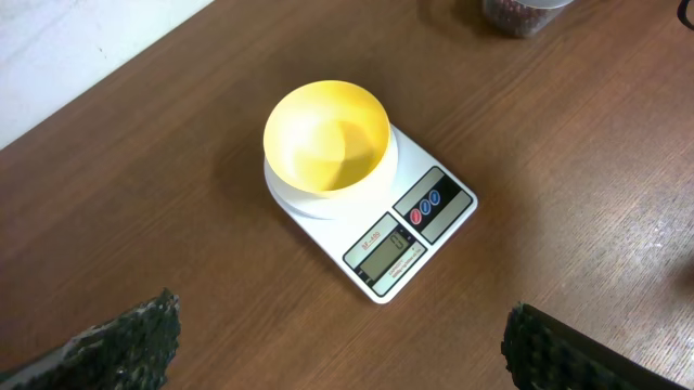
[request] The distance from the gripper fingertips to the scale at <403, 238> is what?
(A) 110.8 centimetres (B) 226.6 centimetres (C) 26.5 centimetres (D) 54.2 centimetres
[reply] C
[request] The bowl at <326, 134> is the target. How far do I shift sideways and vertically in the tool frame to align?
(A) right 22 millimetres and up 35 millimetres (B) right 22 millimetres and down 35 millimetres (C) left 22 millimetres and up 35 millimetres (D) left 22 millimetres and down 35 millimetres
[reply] D
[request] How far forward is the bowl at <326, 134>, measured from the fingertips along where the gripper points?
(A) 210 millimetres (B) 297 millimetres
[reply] B
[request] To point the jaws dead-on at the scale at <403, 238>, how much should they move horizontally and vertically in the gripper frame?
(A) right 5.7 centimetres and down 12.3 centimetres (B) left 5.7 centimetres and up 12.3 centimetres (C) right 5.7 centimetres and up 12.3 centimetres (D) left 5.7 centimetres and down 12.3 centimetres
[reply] A
